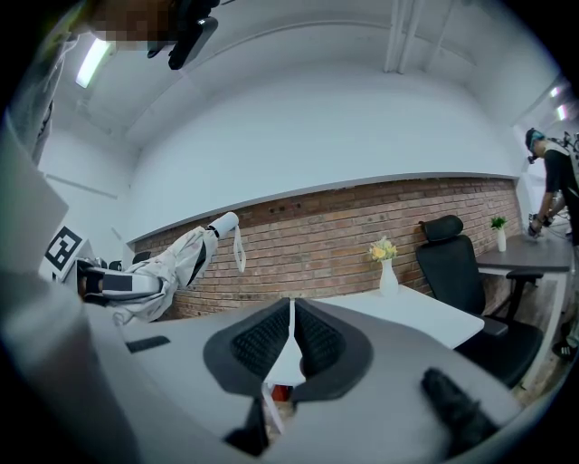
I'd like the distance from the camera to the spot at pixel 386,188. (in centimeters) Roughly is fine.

I'd estimate 84 cm.

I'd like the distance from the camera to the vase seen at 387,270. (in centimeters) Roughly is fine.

I'd estimate 64 cm.

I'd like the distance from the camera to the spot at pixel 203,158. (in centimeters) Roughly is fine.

I'd estimate 102 cm.

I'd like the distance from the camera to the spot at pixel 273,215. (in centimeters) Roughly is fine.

I'd estimate 97 cm.

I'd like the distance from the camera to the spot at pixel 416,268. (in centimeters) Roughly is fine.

I'd estimate 73 cm.

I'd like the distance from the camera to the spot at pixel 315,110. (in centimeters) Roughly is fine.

I'd estimate 89 cm.

